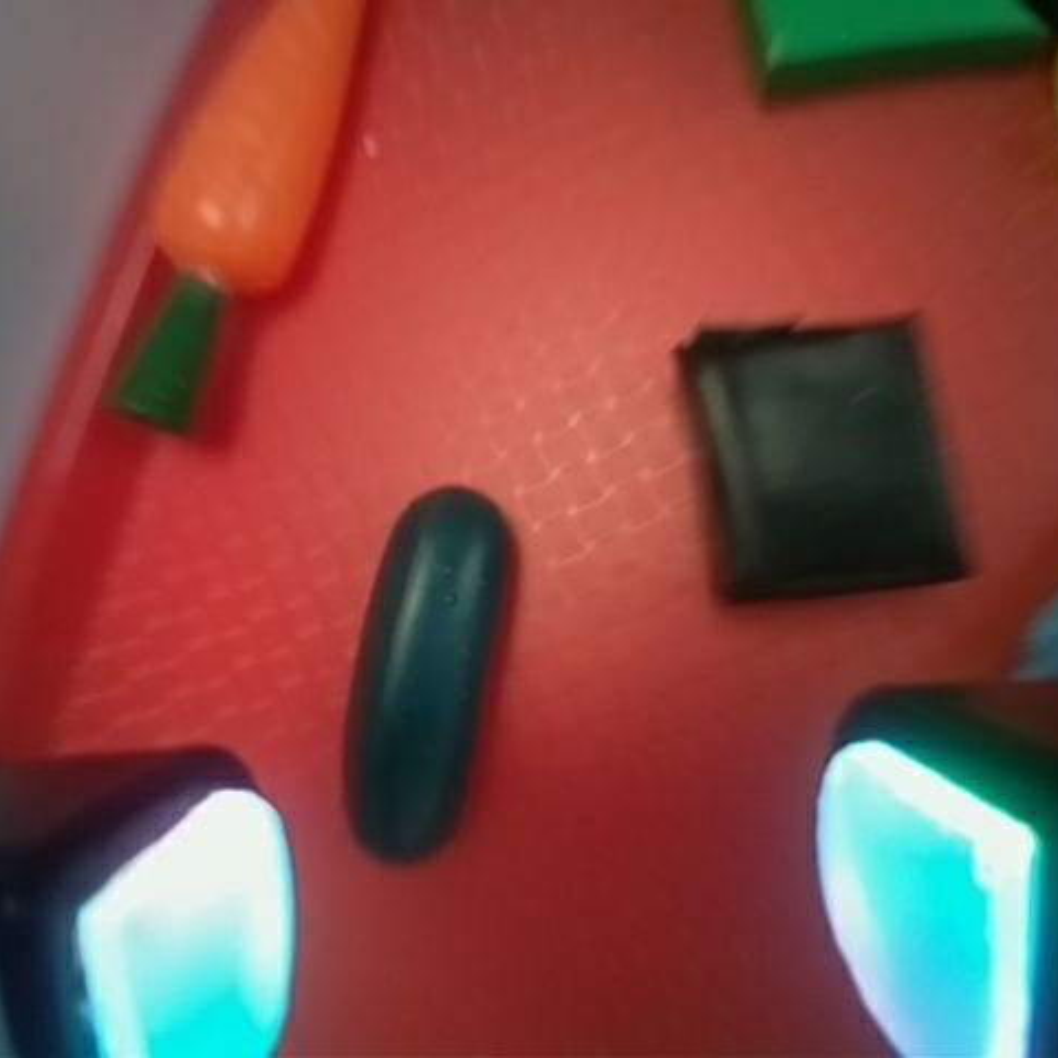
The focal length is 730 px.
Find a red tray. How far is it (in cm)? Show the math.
Position in the image: (567, 188)
Opposite edges: (300, 922), (864, 90)
Span in pixels = √((864 − 300)² + (922 − 90)²) = 1005 px
Physical span ≈ 20.6 cm
Distance = focal length × physical span ÷ span in pixels = 730 × 20.6 ÷ 1005 = 15.0 cm
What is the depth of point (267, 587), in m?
0.15
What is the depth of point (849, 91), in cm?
14.3
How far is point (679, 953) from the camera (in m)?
0.14
